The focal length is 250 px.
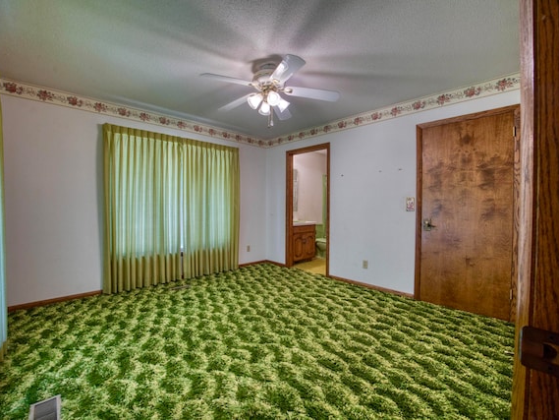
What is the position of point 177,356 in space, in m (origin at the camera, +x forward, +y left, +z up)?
(1.86, 0.78, -1.11)

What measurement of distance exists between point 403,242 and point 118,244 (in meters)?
3.65

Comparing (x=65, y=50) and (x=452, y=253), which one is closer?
(x=65, y=50)

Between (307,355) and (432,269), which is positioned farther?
(432,269)

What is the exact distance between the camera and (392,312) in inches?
106

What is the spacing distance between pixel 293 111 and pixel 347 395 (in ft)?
10.2

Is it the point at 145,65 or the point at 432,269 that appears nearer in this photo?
the point at 145,65

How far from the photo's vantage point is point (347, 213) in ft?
12.2

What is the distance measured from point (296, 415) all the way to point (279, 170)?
3.85m

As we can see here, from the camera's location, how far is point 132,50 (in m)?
2.01

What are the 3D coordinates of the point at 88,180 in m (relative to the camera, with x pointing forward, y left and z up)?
(2.99, 2.36, 0.37)

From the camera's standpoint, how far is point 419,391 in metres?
1.57

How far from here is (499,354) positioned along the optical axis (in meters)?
1.96

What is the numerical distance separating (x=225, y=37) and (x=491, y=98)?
8.91 feet

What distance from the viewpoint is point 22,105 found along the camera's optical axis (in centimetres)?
259

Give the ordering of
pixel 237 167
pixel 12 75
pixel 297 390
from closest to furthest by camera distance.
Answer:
pixel 297 390
pixel 12 75
pixel 237 167

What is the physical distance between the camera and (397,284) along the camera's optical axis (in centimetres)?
323

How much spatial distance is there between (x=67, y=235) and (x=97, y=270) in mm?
546

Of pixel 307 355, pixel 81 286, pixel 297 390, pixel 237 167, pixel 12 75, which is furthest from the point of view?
pixel 237 167

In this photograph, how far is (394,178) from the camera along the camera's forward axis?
3.26m

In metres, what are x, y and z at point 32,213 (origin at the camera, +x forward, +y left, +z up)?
(2.66, 2.73, -0.04)

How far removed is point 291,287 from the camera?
3434mm

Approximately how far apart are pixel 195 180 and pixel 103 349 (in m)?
2.46
